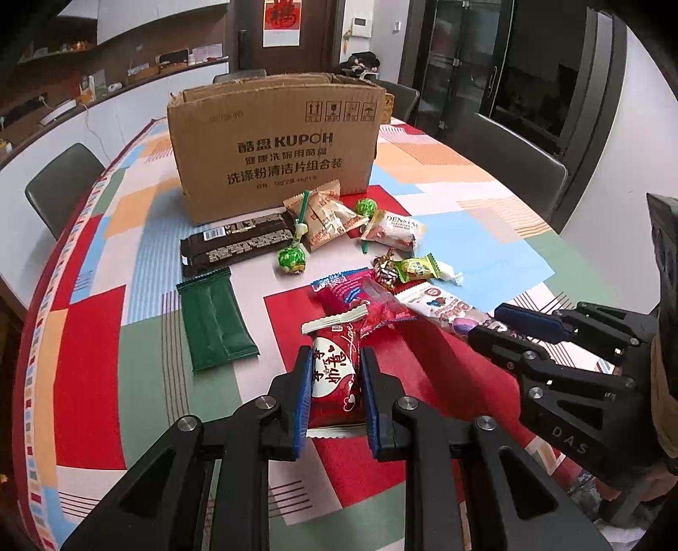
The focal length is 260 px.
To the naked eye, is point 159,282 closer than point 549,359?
No

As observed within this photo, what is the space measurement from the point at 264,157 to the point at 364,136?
11.5 cm

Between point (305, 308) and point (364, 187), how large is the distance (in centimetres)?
19.9

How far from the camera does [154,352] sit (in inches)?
6.72

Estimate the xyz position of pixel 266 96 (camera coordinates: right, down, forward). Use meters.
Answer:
(-0.064, -0.176, 0.186)

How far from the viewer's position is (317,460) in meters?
0.137

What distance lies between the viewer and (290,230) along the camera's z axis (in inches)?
10.01

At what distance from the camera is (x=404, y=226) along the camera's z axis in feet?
0.812

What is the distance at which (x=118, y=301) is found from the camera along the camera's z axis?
7.71 inches

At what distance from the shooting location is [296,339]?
19.2 cm

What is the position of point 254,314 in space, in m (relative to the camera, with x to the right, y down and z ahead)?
(-0.066, 0.021, 0.203)

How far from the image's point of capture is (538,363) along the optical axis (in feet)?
0.316

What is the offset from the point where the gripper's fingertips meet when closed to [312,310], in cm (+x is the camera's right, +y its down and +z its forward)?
(-1.8, -1.7, 8.0)

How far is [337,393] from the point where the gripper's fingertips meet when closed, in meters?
0.034

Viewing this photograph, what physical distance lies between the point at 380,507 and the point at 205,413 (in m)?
0.131

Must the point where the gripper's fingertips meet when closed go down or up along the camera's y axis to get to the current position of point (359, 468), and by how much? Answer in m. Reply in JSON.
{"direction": "down", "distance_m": 0.078}

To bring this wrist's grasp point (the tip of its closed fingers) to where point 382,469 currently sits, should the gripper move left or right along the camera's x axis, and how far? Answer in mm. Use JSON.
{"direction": "right", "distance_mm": 30}

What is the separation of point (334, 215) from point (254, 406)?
210 millimetres

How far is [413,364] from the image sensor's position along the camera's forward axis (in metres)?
0.185

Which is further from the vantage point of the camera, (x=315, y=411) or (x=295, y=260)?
(x=295, y=260)

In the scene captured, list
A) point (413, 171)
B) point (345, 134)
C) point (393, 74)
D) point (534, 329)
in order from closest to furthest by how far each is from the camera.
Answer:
1. point (534, 329)
2. point (345, 134)
3. point (413, 171)
4. point (393, 74)

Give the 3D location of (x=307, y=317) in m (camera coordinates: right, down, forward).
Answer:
(-0.023, 0.023, 0.206)

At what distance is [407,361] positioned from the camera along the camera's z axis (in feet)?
0.612

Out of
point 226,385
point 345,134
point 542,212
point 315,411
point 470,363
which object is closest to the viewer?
point 315,411

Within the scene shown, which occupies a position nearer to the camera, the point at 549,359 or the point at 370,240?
the point at 549,359

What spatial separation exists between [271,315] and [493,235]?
0.994ft

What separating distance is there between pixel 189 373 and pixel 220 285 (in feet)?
0.260
